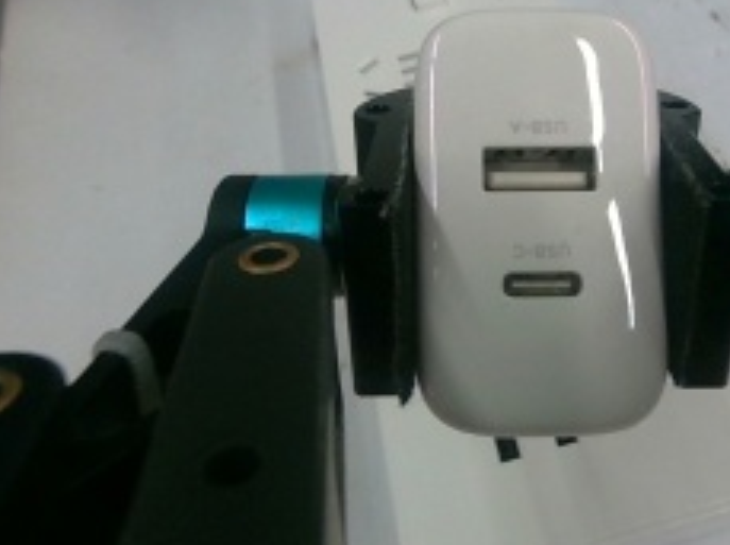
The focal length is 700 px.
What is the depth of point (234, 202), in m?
0.092
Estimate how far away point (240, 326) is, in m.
0.066
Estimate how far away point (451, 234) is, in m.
0.095
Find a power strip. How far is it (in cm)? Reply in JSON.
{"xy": [626, 492], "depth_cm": 15.6}
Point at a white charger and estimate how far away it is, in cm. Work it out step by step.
Position in the image: (543, 336)
Endpoints: (535, 10), (544, 434)
Apparent span = √((544 - 535)² + (434 - 10)²) = 424 px
Physical span ≈ 5.9 cm
Depth = focal length × physical span / apparent span = 700 × 5.9 / 424 = 9.7 cm
